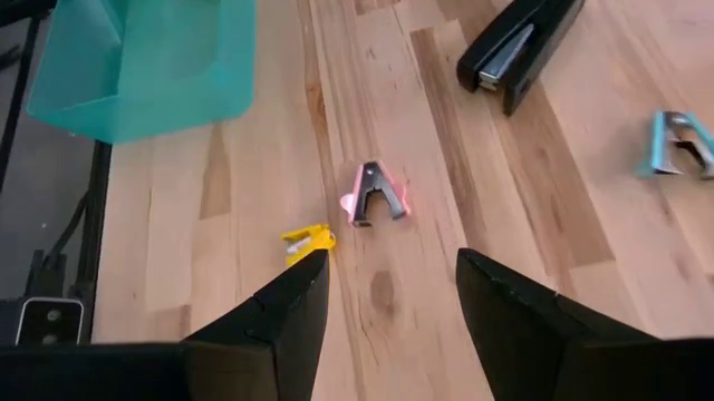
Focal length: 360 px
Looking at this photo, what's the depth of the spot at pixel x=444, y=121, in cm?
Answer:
about 29.1 cm
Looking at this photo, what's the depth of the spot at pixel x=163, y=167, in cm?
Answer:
about 34.4 cm
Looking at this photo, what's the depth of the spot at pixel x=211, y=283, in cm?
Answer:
about 29.1 cm
